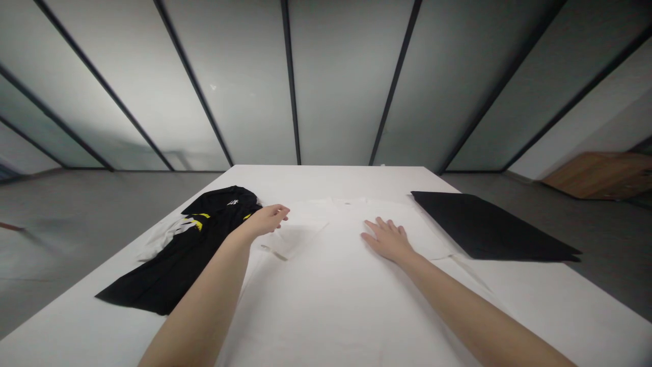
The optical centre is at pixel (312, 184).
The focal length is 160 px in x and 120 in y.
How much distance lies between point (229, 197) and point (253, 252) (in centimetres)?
35.6

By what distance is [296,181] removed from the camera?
806 mm

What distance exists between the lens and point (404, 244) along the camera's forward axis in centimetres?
42.4

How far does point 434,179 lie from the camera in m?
0.836

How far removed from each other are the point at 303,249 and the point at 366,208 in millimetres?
316

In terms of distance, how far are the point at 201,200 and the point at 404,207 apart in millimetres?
834

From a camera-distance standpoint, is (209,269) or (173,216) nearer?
(209,269)

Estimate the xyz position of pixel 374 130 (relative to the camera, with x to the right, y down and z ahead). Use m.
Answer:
(0.755, -0.874, 1.927)

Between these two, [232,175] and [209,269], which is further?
[232,175]

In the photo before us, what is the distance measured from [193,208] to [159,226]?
12.1cm

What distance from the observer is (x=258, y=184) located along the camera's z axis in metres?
0.802

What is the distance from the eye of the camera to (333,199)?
2.209 ft

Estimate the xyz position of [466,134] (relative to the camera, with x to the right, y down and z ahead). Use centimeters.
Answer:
(197.2, -85.0, 201.7)

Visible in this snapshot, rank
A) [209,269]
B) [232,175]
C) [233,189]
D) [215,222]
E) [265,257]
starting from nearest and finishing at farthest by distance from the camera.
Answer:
[209,269], [265,257], [215,222], [233,189], [232,175]

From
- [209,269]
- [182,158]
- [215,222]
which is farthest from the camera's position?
[182,158]

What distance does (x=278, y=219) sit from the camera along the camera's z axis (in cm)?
41.1

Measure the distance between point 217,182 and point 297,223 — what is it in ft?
1.856

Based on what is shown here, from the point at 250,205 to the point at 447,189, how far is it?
88.7cm

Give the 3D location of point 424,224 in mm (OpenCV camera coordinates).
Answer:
(389, 182, 546)

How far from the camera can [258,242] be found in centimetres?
47.8

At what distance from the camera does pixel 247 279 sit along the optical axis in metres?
0.379

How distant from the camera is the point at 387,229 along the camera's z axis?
494 millimetres

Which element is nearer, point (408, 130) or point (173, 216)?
point (173, 216)
